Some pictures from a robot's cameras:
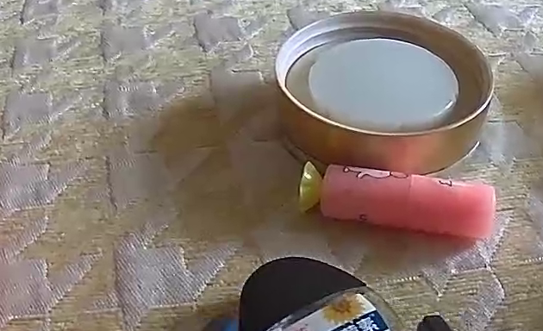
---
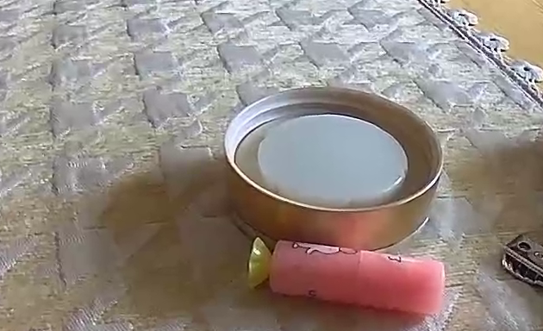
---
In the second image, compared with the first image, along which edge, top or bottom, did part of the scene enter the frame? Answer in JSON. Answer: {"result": "top"}
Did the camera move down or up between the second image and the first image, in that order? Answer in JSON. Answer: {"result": "down"}
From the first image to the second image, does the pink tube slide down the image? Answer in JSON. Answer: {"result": "yes"}
